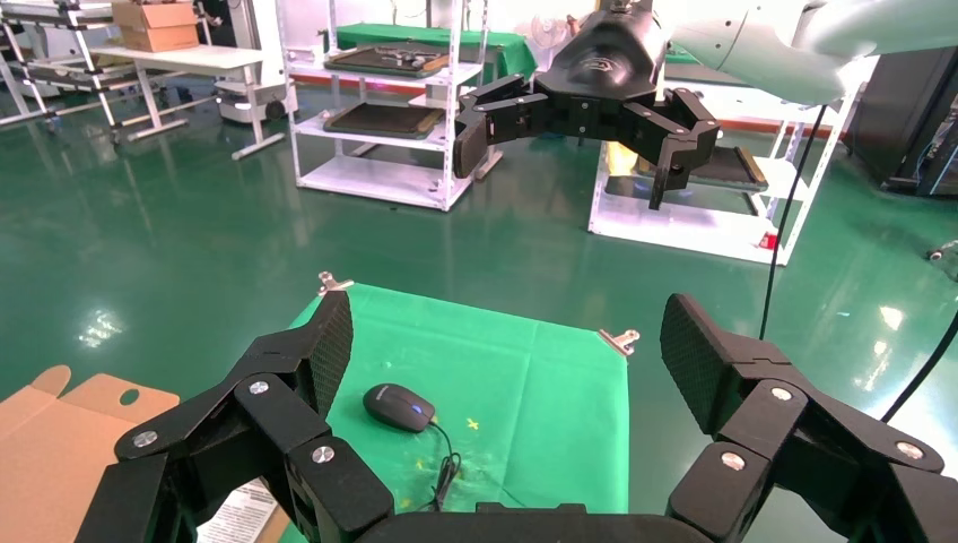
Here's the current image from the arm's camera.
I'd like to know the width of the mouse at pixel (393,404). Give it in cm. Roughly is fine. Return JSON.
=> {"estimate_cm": 5}
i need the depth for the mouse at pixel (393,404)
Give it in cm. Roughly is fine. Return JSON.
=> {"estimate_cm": 67}
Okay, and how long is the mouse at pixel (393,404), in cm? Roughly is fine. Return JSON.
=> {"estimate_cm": 9}
